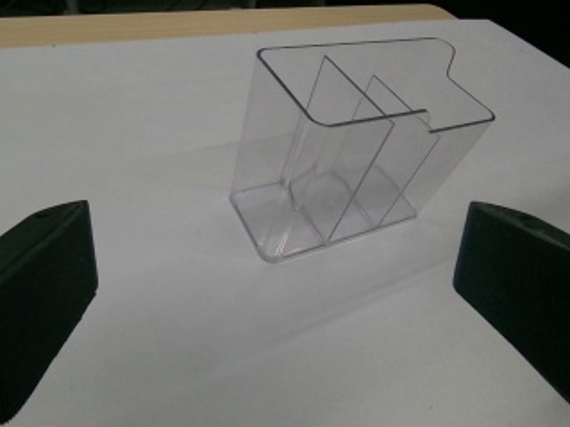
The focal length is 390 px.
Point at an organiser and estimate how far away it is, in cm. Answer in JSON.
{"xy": [358, 145], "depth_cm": 17.2}
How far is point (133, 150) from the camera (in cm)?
26.9
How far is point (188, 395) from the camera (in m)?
0.18
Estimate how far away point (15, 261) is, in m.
0.07
